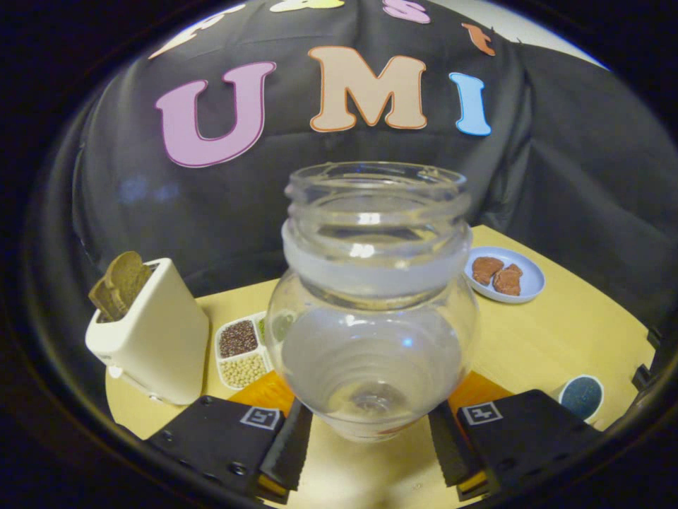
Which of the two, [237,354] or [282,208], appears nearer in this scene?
[237,354]

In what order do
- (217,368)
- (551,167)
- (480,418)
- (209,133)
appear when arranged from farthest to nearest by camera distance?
(551,167) > (209,133) > (217,368) > (480,418)

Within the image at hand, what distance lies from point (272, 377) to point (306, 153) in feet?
1.69

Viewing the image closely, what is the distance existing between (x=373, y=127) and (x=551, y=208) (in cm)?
86.6

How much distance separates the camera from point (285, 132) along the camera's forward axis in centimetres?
44.6

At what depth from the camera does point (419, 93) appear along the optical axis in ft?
1.55

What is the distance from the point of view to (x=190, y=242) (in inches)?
19.19

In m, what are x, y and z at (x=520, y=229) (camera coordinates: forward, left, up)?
(0.818, -0.823, 0.145)

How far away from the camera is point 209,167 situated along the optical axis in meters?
0.43

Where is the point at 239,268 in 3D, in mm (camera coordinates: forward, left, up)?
(570, 264, -38)

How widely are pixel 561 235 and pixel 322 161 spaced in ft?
3.40

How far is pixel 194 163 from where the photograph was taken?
16.11 inches

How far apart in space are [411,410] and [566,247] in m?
1.15

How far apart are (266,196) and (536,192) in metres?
1.07

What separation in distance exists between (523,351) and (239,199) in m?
0.65

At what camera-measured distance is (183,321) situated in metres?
0.26

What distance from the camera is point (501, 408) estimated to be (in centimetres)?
5.2

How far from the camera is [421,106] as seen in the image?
0.50 metres

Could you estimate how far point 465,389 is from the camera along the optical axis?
0.260 feet

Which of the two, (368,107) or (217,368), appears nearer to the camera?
(217,368)

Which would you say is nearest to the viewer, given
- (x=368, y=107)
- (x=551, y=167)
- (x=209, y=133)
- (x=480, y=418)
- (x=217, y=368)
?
(x=480, y=418)

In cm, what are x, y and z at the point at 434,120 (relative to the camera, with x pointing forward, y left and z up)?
(53.2, -26.2, 46.1)

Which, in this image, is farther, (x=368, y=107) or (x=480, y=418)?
(x=368, y=107)
